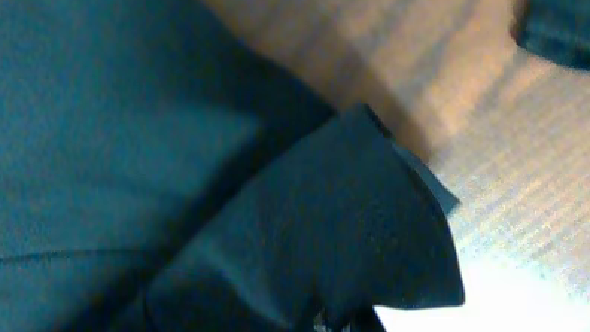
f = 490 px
Judging by eye, point (508, 21) is 15.4 cm from the camera.
Point (447, 26) has a depth from the camera of 15.7 cm.
The distance from point (422, 37) to point (79, 163) is 12.6 cm.
